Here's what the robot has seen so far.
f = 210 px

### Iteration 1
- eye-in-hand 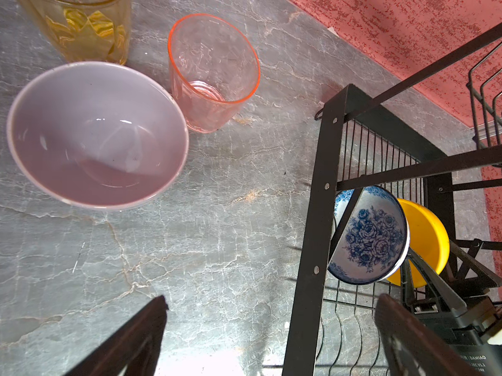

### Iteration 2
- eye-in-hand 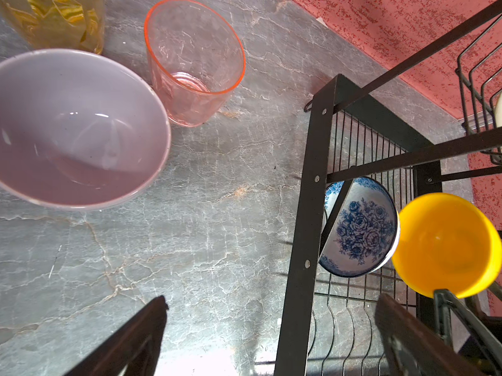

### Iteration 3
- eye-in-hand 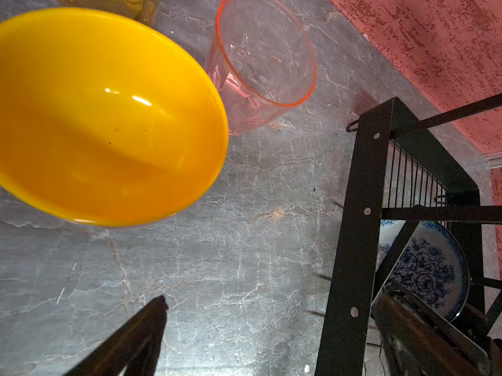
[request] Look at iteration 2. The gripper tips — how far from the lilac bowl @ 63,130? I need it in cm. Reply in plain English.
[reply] 24.3 cm in a straight line.
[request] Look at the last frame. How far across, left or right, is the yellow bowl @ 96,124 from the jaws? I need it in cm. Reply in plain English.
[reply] Roughly 11.9 cm to the left.
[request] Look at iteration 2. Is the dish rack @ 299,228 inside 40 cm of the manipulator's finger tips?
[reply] Yes
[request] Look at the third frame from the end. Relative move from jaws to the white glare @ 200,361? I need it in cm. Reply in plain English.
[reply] You'd move 7.2 cm to the left, 16.5 cm down and 6.1 cm forward.
